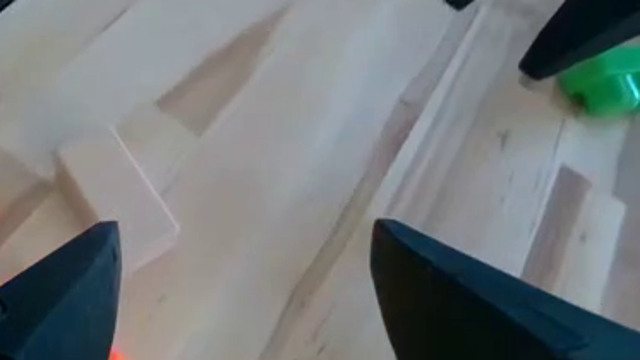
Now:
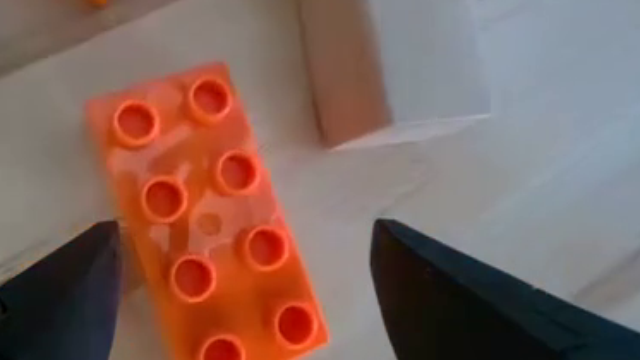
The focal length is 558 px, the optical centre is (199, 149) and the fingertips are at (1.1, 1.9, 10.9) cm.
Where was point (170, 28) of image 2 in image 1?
[13, 249]
